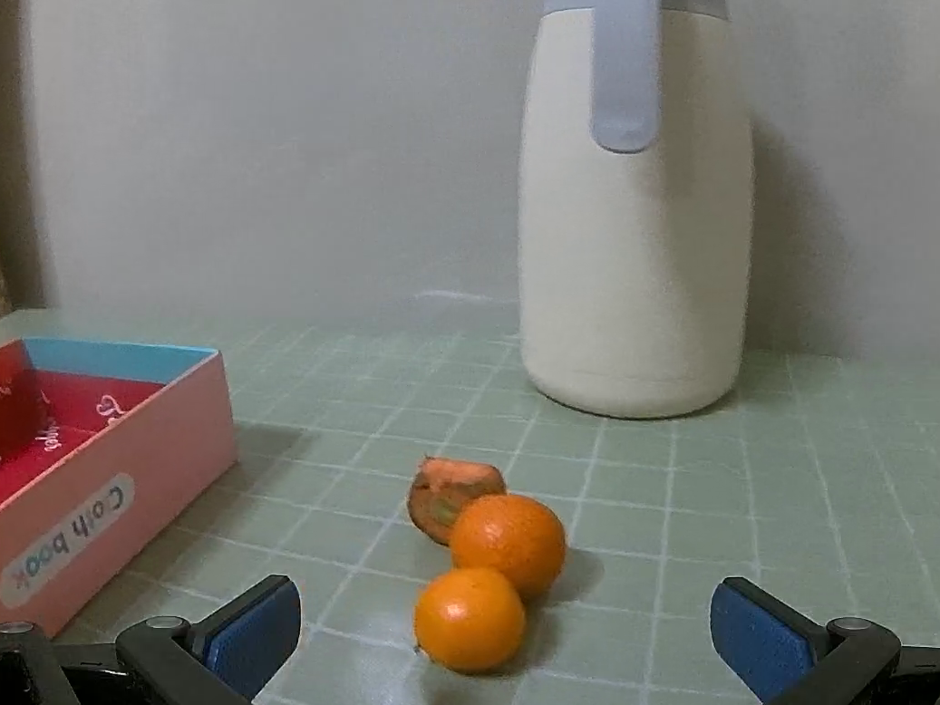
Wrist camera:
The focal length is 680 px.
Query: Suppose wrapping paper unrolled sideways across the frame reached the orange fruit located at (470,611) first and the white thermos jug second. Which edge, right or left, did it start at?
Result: Left
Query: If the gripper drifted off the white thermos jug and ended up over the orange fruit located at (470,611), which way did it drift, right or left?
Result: Left
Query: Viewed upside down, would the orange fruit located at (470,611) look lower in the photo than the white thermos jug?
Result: No
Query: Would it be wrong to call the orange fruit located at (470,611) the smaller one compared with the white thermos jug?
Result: No
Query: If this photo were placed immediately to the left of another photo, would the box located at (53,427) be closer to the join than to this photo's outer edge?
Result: No
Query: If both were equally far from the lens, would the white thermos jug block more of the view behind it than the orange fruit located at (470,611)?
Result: Yes
